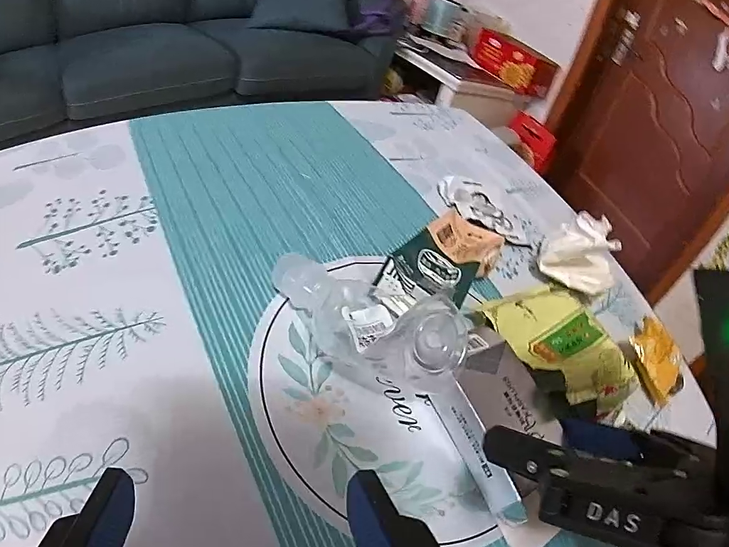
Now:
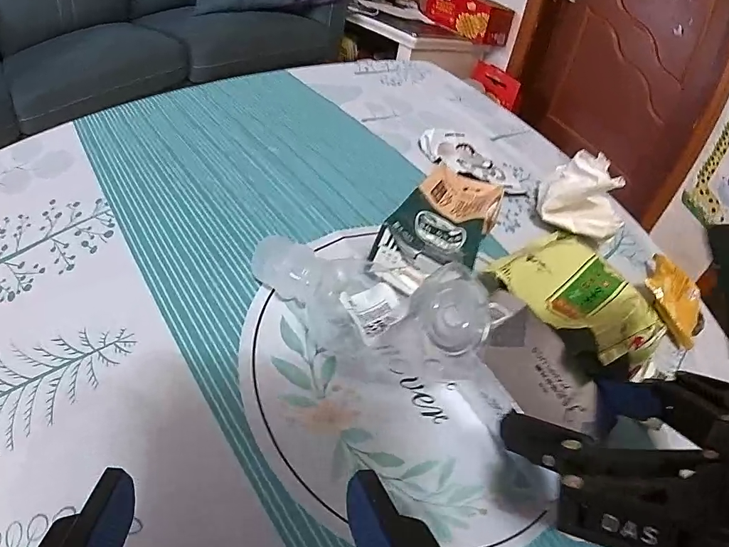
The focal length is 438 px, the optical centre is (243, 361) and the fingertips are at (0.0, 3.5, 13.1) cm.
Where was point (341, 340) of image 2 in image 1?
[339, 348]
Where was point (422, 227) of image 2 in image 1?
[424, 262]
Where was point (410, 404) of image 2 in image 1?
[390, 412]
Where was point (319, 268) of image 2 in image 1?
[329, 285]
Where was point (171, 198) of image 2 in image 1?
[209, 206]
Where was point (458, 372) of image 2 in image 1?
[433, 387]
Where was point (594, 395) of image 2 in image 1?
[559, 430]
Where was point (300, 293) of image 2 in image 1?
[310, 304]
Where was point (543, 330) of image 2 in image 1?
[519, 367]
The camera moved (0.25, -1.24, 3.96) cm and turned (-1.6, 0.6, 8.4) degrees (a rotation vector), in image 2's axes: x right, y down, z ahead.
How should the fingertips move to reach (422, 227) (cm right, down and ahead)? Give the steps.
Match in image 1: (424, 262)
Lens distortion: too large to triangulate
Depth ≈ 24.3 cm
Right of the camera ≈ 11.0 cm
Down from the camera ≈ -8.2 cm
From the fingertips = (right, down, depth) − fingertips = (11.0, -8.2, 24.3) − (0.0, 3.5, 13.1) = (11.0, -11.7, 11.2) cm
Is that point where the fingertips would close? no
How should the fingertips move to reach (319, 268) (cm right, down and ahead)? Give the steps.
Match in image 1: (329, 285)
Lens distortion: small
Corrected for the turn = (329, 285) rotated by (1.6, -0.6, -8.4) degrees = (312, 261)
Disparity in x = 312 − 319 = -7 px, too small to triangulate
Depth ≈ 26.3 cm
Right of the camera ≈ 4.7 cm
Down from the camera ≈ -5.7 cm
From the fingertips = (right, down, depth) − fingertips = (4.7, -5.7, 26.3) − (0.0, 3.5, 13.1) = (4.7, -9.2, 13.2) cm
Is that point where the fingertips would close? no
